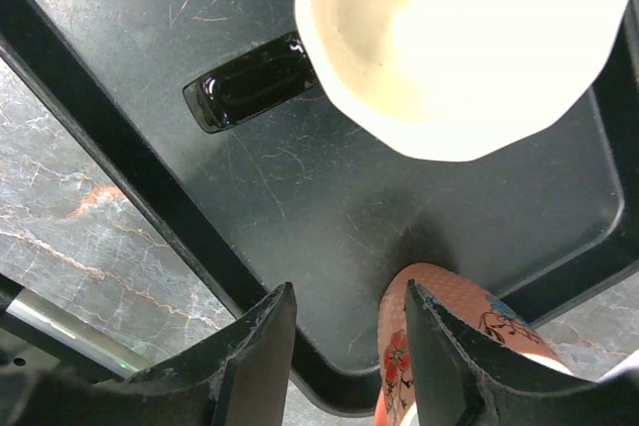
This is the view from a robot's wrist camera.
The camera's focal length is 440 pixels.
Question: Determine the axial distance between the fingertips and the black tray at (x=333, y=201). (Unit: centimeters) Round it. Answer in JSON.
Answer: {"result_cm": 9}

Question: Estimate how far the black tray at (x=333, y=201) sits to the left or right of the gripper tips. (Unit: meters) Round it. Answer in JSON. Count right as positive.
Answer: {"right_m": -0.01}

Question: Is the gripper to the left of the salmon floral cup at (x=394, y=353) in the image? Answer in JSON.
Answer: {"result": true}

